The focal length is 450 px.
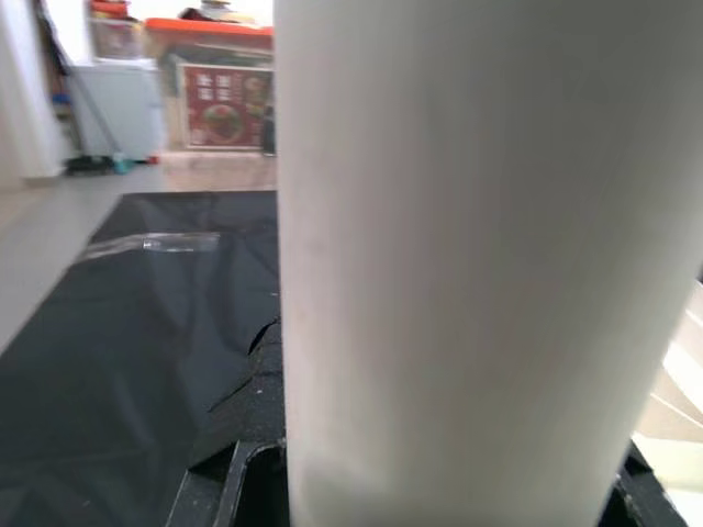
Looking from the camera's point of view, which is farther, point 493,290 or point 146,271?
point 146,271

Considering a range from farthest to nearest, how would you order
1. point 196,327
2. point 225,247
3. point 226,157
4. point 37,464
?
1. point 226,157
2. point 225,247
3. point 196,327
4. point 37,464

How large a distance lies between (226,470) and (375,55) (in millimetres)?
56

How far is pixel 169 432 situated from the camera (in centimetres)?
28.0

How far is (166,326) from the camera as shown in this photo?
37.9 centimetres

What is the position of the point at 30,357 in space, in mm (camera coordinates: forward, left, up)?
(336, 250, -76)

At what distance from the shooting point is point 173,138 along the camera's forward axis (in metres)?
0.975

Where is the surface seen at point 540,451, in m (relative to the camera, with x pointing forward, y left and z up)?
(0.055, -0.023, -0.024)

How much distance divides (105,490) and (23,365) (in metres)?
0.149

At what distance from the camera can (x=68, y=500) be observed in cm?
23.7

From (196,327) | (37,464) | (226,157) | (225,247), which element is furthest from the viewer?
(226,157)

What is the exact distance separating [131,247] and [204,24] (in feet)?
1.926

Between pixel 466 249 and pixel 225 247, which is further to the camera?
pixel 225 247

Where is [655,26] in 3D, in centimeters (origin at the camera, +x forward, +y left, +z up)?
(3.8, -2.6, 2.0)

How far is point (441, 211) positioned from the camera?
0.046 m

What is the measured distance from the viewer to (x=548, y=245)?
4.5cm

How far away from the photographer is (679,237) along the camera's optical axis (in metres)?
0.046

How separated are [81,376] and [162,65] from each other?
789 millimetres

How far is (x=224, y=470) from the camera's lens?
60mm

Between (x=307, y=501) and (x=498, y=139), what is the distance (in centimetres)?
5.4

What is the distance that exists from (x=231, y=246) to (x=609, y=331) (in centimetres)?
51.0

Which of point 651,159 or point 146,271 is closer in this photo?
point 651,159

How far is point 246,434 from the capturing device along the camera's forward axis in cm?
6.4
